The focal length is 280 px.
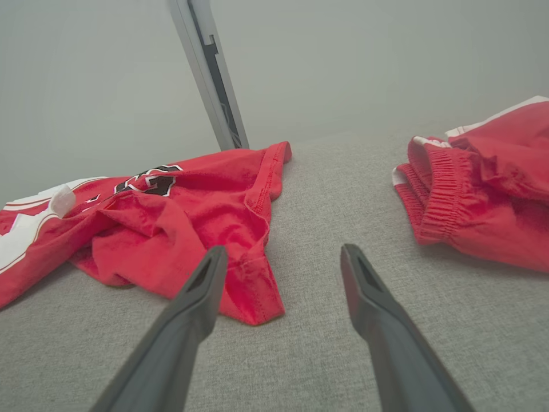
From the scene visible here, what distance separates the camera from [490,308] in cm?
14.8

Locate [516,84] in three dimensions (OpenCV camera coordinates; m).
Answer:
(0.588, -0.294, 0.660)

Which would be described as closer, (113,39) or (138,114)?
(113,39)

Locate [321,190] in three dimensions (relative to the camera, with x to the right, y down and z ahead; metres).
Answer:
(0.045, -0.015, 0.275)

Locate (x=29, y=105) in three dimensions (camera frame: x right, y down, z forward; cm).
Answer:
(-52.7, -21.7, 60.1)

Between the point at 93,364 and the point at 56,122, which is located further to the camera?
the point at 56,122

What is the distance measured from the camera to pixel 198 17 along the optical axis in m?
0.554

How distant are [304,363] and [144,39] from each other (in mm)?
641

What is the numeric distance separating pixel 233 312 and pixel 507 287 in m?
0.158

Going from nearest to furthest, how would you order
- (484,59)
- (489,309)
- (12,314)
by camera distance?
(489,309)
(12,314)
(484,59)

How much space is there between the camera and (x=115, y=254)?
22.3cm

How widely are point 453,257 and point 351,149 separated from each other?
19.7 centimetres

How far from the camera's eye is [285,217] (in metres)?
0.249

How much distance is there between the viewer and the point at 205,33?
570mm

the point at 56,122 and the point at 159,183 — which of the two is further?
the point at 56,122

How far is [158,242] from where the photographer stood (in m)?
0.217

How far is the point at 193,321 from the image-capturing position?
75 millimetres

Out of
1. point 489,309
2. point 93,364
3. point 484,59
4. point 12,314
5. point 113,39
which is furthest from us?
point 484,59

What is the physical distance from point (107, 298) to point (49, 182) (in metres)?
0.667

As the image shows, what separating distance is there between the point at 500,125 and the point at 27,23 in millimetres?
774

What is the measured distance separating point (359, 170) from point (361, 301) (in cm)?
23.4

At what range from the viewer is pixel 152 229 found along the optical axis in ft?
0.745

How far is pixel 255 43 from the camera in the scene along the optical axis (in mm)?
583
